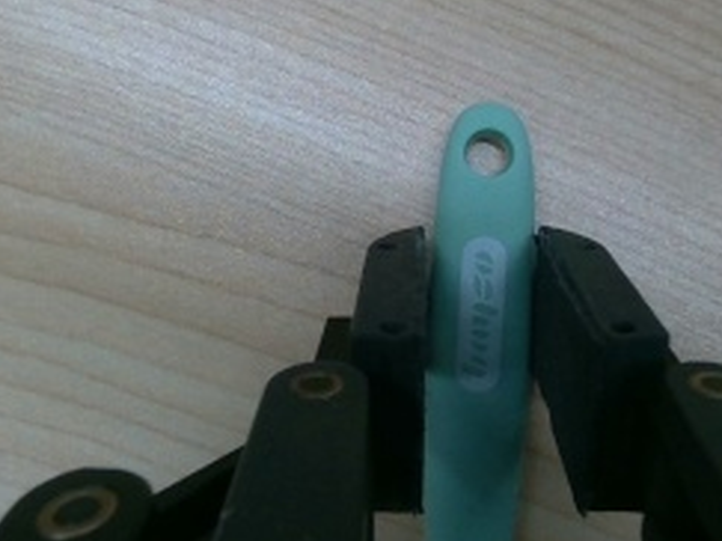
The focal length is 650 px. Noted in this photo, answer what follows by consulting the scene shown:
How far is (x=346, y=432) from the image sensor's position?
0.063 m

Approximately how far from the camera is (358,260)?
11.3 cm

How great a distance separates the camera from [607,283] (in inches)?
3.03

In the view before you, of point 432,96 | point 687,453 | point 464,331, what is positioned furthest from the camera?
point 432,96

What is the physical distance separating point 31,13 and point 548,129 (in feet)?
0.306

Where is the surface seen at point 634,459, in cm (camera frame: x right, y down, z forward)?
(3.2, 2.2, 7.4)

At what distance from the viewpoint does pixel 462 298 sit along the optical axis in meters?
0.089

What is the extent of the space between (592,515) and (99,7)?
0.405 ft

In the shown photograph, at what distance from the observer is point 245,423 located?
0.116 metres

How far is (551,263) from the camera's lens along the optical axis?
0.274ft

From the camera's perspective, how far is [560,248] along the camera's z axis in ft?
0.279

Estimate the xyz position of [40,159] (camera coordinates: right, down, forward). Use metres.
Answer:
(-0.056, -0.020, 0.118)

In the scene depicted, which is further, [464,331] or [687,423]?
[464,331]

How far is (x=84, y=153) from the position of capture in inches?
4.62

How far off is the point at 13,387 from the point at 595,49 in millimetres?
118

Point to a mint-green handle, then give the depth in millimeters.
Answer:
(482, 331), 89 millimeters

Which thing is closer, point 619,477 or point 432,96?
point 619,477

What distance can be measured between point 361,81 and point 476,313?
1.90 inches
